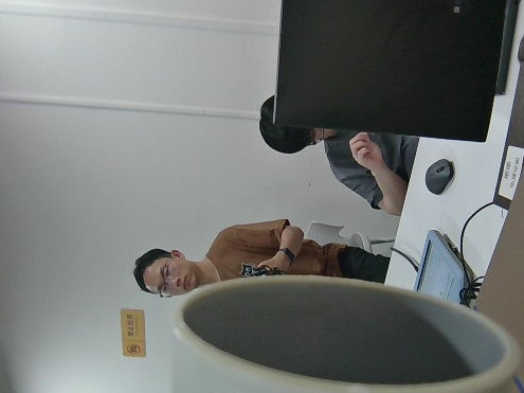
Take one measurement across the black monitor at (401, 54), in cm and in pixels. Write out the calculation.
Physical size ≈ 31.7 cm
Edges: (280, 47), (498, 61)
Size in the image = √((498 − 280)² + (61 − 47)²) = 218 px
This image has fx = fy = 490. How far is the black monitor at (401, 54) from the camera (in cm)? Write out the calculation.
Distance from the camera = focal length × physical size ÷ size in the image = 490 × 31.7 ÷ 218 = 71.3 cm
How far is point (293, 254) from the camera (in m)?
1.939
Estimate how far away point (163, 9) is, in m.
2.355
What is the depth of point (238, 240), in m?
2.057
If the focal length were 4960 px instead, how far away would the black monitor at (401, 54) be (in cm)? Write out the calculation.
Distance from the camera = focal length × physical size ÷ size in the image = 4960 × 31.7 ÷ 218 = 721.2 cm
